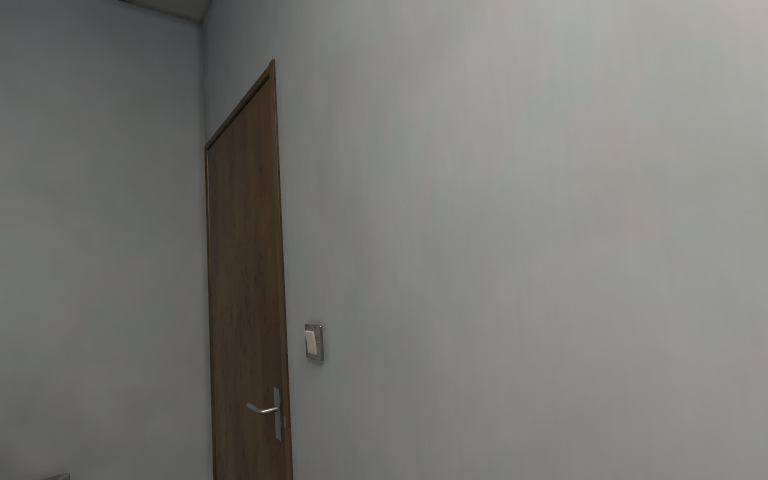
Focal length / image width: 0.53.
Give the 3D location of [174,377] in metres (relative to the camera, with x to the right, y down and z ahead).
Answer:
(-0.917, 0.602, 1.809)

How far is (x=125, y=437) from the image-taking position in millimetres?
1682

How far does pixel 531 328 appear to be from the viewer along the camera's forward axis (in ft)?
1.773

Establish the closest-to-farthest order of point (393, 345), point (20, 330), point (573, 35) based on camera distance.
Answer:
point (573, 35), point (393, 345), point (20, 330)

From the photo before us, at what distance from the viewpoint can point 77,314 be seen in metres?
1.636

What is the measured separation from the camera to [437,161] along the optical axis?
0.684 m

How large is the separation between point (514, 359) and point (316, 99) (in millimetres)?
785

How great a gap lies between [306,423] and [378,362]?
1.333 ft

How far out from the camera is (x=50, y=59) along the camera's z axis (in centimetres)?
167.7

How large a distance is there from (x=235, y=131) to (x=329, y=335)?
100.2cm

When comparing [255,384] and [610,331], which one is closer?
[610,331]

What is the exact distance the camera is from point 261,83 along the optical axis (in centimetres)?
135.3

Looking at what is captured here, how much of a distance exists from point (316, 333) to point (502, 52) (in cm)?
73.9

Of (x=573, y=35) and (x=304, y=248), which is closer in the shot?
(x=573, y=35)

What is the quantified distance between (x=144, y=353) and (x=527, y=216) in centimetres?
178.2

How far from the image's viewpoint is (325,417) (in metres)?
1.001

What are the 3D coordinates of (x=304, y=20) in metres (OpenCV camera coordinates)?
(-0.211, -0.583, 1.098)

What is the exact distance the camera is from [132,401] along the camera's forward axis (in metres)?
1.710

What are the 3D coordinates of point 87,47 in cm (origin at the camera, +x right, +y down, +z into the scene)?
(-126.0, -81.8, 175.7)

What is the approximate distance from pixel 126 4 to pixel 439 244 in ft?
6.650

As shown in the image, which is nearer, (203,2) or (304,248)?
(304,248)

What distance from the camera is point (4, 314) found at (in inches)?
59.53

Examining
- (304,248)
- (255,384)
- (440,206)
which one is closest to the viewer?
(440,206)
